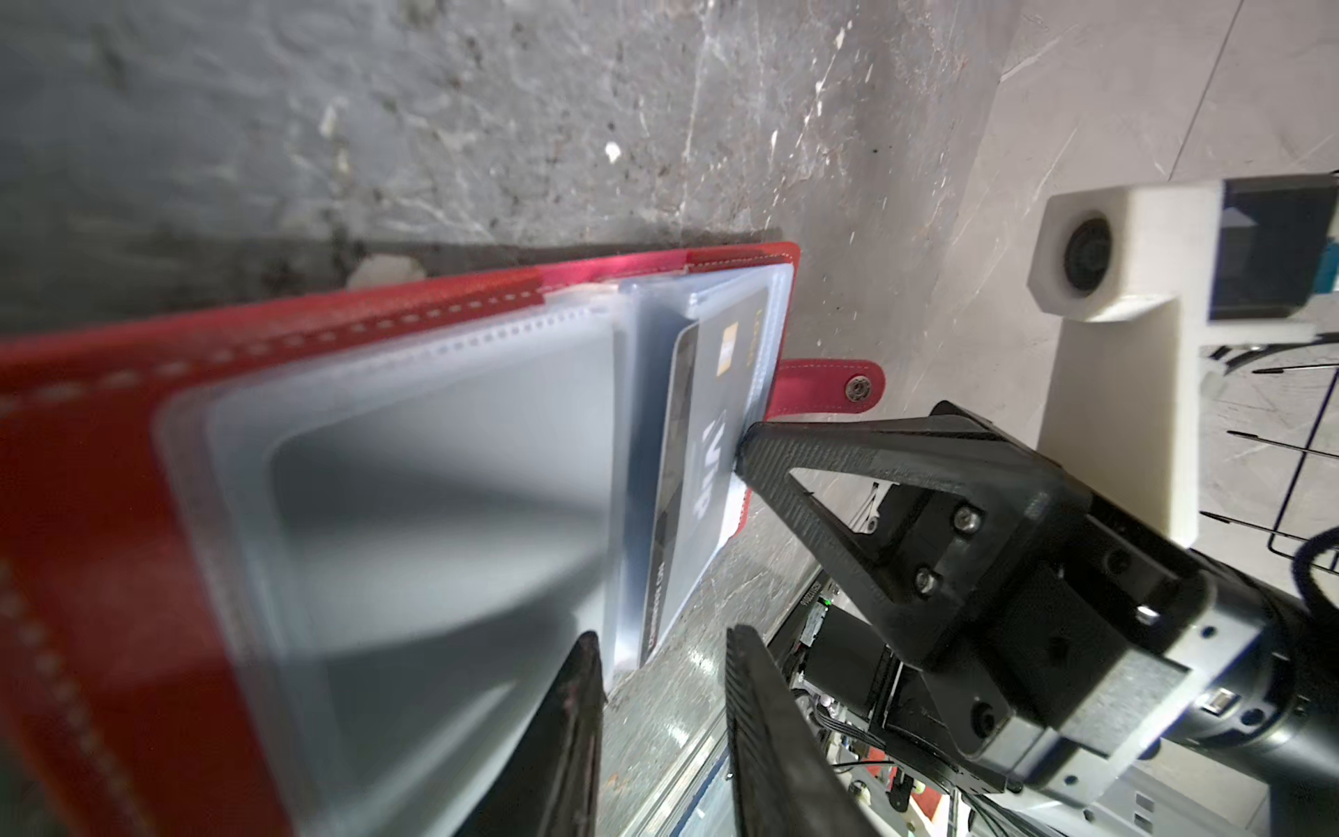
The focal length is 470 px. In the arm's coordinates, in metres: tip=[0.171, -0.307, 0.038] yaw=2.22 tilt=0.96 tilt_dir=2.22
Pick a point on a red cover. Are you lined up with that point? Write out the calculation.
Red cover: at (123, 710)
Going straight down, the gripper lands at: (595, 620)
Offset right in the image ≈ -0.056 m
Offset up in the image ≈ 0.045 m (measured in the arm's xy plane; from this camera angle, the point appears below the landing spot)
Image right, in the arm's axes = (cos(yaw), sin(yaw)) = (cos(2.22), sin(2.22)) = (-0.605, 0.797)
Image up, in the arm's axes = (-sin(yaw), cos(yaw)) = (-0.797, -0.605)
Move = offset right × image right + offset up × image up = -0.056 × (-0.605, 0.797) + 0.045 × (-0.797, -0.605) = (-0.002, -0.072) m
Goal = tip + move = (0.171, -0.307) + (-0.002, -0.072) = (0.169, -0.379) m
Length of the move = √((-0.002)² + (-0.072)²) = 0.072 m
Lined up (within 0.02 m)? 0.072 ≥ 0.02, so no
